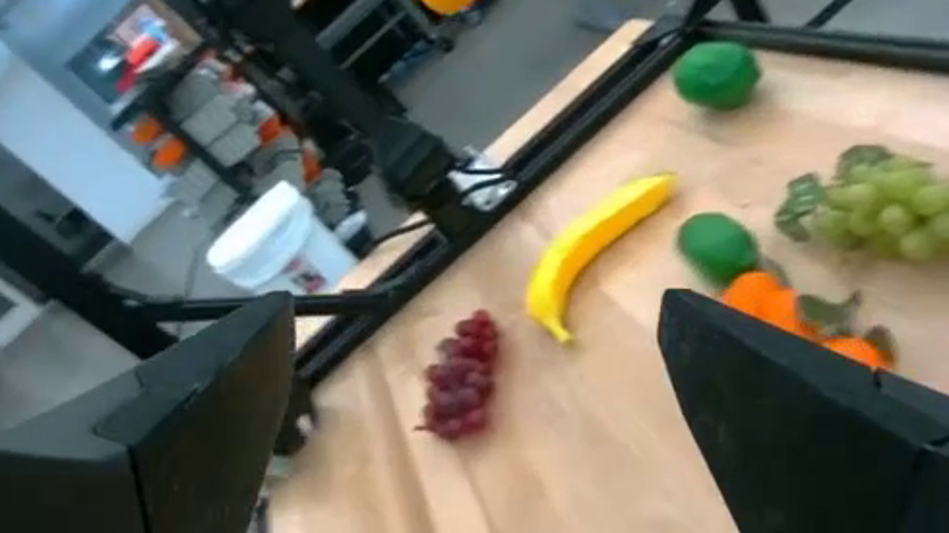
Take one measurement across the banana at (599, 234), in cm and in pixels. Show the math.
Actual size: about 16.7 cm
Edge pixels: (539, 322), (637, 180)
Apparent size = sqrt((637 - 539)^2 + (322 - 180)^2) = 173 px
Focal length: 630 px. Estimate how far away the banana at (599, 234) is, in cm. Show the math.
Distance from the camera = focal length * actual size / apparent size = 630 * 16.7 / 173 = 60.8 cm
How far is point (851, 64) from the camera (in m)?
0.55
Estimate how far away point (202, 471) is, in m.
0.07
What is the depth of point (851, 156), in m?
0.44
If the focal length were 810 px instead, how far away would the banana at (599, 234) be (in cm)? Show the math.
Distance from the camera = focal length * actual size / apparent size = 810 * 16.7 / 173 = 78.2 cm
